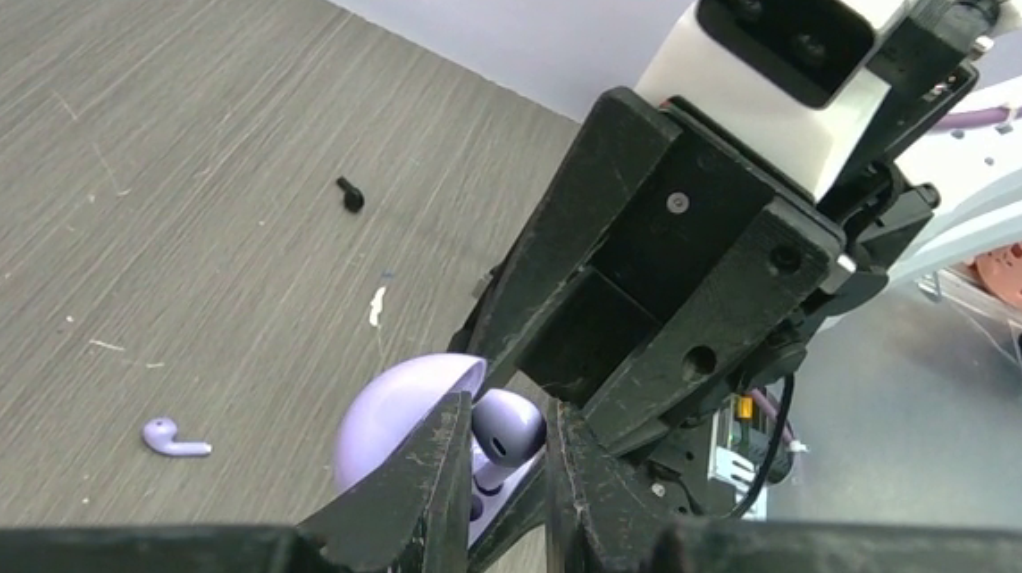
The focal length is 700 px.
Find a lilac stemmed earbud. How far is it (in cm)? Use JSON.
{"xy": [161, 429], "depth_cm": 34.3}
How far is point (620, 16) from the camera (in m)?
0.608
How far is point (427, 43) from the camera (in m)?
0.648
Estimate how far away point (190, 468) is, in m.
0.347
